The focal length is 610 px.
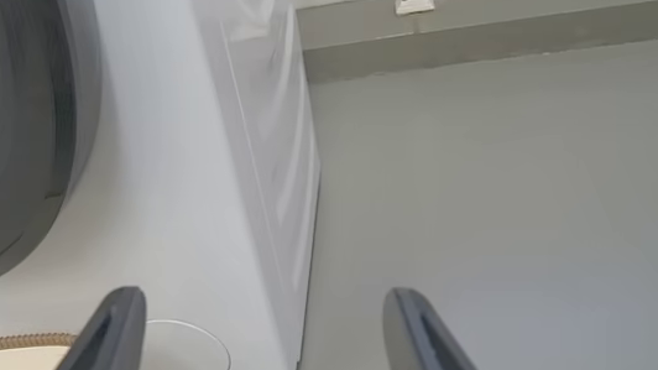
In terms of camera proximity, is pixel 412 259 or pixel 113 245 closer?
pixel 113 245

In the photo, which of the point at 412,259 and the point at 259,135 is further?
the point at 412,259

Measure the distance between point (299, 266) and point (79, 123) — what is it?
31.2 centimetres

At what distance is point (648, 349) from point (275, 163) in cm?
36.3

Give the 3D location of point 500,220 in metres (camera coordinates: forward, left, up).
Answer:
(0.732, -0.194, -0.042)

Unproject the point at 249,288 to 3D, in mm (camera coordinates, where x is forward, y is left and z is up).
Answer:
(473, 63, -82)

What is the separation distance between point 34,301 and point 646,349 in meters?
0.536

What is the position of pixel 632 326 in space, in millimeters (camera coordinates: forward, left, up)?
(585, -273, -128)

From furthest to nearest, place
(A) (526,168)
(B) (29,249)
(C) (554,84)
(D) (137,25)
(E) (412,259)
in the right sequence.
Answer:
1. (C) (554,84)
2. (A) (526,168)
3. (E) (412,259)
4. (B) (29,249)
5. (D) (137,25)

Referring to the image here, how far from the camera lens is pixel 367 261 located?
700 millimetres

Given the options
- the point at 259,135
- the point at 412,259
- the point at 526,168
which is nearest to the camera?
the point at 259,135

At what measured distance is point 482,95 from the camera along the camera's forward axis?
98.0 cm

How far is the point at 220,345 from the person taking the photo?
0.514 m

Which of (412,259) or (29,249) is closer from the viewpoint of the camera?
(29,249)

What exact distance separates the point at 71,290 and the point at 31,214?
127 millimetres

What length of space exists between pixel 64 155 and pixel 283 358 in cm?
26.6

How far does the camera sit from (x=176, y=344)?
0.518 m

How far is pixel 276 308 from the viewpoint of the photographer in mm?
497

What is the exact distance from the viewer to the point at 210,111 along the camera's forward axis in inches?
15.13

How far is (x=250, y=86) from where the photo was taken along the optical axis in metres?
0.466

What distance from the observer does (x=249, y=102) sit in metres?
0.454

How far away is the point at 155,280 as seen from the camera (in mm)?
472

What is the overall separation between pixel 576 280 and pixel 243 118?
15.59 inches
